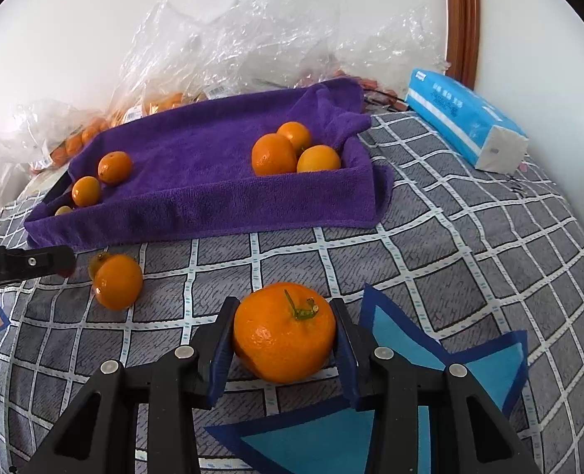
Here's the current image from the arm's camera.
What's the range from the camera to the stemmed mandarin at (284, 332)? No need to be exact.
~0.09 metres

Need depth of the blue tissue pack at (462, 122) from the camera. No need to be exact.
~0.20 metres

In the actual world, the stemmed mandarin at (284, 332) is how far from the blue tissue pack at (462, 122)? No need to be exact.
~0.26 metres

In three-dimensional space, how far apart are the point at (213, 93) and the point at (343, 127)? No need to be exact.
~0.23 metres

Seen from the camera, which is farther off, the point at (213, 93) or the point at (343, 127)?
The point at (213, 93)

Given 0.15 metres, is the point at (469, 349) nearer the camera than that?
Yes

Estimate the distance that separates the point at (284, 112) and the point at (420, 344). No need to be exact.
~0.29 metres

